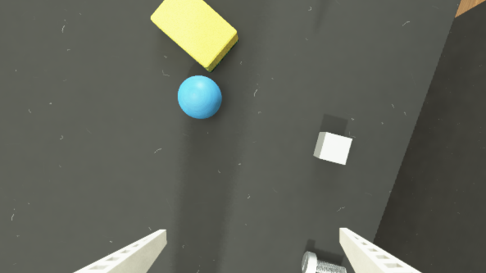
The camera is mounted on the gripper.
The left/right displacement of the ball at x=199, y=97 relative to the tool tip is 9 cm left.
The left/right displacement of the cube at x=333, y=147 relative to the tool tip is 11 cm right.
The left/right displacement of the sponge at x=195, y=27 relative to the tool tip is 10 cm left.
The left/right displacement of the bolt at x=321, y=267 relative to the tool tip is 10 cm right.
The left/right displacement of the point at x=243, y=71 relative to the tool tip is 3 cm left.
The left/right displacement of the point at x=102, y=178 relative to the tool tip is 28 cm left.
